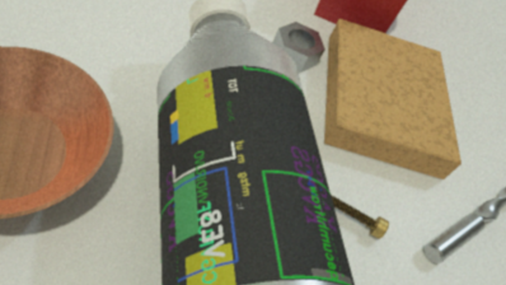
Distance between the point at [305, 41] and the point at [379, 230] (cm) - 12 cm
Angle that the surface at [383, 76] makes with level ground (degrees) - 0°
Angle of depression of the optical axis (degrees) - 50°
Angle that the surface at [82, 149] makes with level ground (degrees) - 48°
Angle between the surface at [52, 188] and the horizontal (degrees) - 48°
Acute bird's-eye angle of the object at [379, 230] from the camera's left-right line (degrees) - 25°
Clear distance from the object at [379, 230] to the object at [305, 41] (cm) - 8 cm
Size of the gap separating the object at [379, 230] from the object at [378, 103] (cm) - 3 cm
